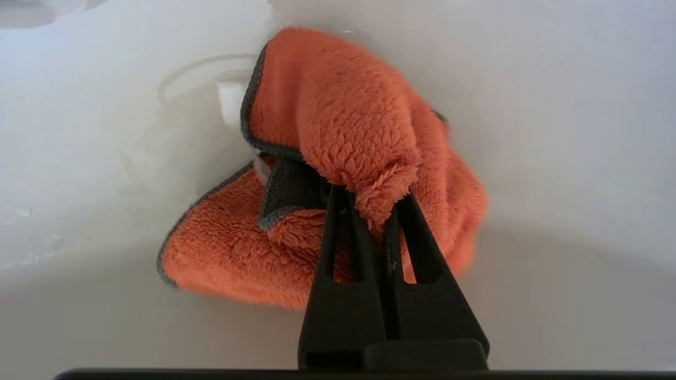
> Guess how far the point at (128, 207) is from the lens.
Approximately 18.0 centimetres.
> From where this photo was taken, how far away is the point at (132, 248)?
It's about 18.8 centimetres away.
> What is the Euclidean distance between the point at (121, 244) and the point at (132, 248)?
Approximately 0.6 centimetres.
